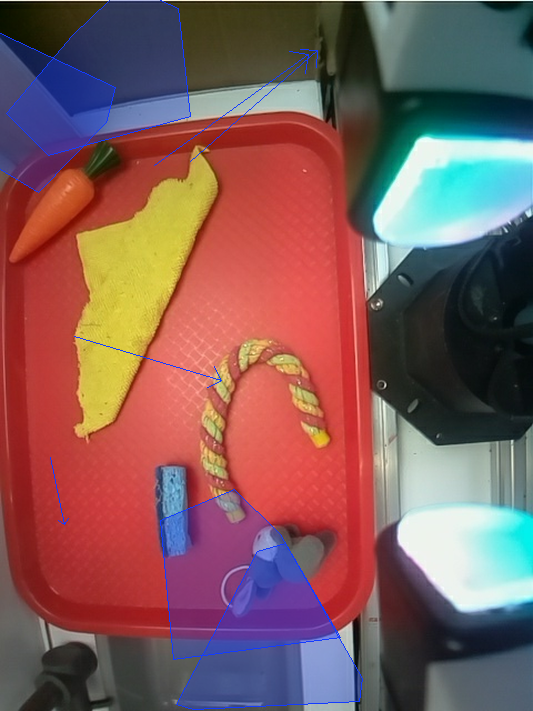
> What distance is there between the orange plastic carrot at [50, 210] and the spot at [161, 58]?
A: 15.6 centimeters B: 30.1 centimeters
A
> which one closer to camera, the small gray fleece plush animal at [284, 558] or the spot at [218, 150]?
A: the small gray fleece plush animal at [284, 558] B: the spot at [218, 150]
A
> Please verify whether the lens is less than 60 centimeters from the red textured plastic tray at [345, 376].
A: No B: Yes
B
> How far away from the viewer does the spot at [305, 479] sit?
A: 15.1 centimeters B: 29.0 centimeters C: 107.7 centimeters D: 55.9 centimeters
B
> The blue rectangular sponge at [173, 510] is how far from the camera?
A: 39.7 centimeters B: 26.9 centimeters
B
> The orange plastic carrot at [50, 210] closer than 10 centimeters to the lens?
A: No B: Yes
A
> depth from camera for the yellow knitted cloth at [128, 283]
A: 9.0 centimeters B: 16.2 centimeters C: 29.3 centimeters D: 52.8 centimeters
C
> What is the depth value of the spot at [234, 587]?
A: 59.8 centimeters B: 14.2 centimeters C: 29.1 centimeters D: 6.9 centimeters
C
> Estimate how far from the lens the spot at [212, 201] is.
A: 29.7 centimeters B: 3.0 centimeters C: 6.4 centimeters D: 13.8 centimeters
A
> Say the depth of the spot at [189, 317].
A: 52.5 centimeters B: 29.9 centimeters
B
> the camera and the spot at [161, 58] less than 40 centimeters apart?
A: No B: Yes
B
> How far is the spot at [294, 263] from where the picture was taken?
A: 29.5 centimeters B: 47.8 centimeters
A
